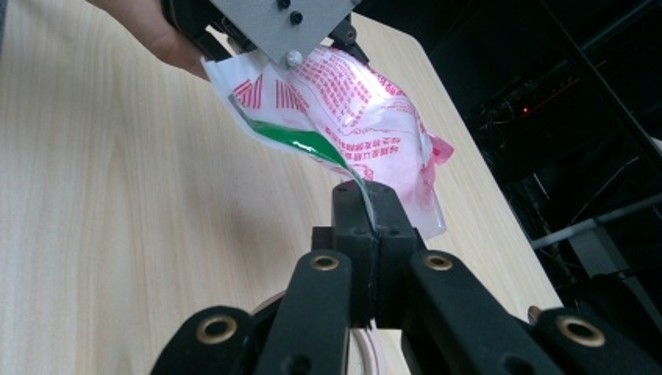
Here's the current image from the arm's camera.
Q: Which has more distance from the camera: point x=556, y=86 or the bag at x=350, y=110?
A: point x=556, y=86
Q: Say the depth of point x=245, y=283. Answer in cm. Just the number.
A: 25.4
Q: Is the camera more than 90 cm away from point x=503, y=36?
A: yes
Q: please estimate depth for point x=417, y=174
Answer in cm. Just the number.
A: 14.9
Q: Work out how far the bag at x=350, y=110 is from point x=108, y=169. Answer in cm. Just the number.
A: 19.1
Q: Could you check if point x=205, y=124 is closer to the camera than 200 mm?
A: no
